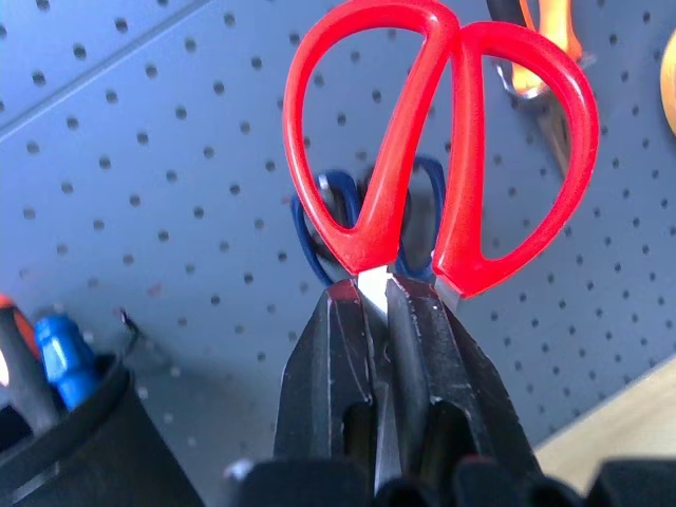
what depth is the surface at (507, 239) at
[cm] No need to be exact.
27

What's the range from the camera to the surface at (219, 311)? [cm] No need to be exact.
26

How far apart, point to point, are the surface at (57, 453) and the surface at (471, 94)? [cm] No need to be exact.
21

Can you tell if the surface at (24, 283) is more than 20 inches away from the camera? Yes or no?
No

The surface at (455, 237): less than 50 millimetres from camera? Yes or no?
No

